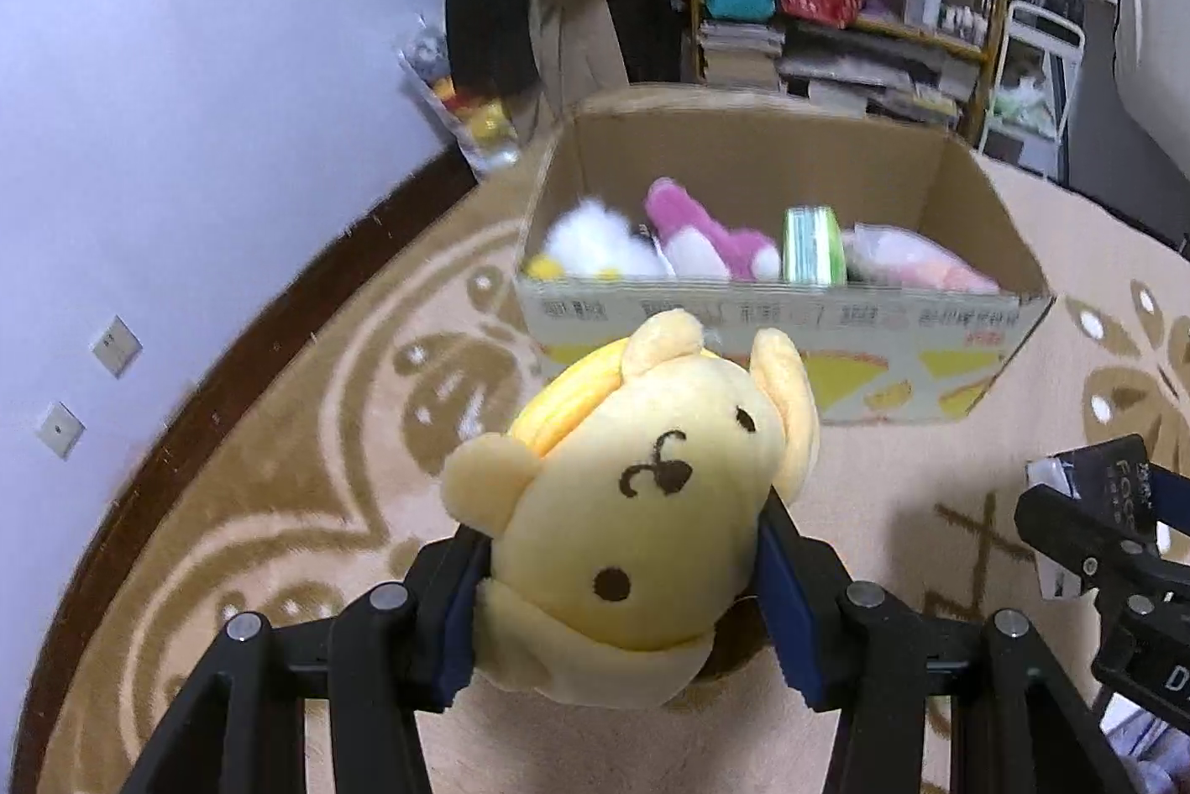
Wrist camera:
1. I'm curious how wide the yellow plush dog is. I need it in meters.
0.058
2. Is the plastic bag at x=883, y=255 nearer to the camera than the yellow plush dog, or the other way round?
yellow plush dog
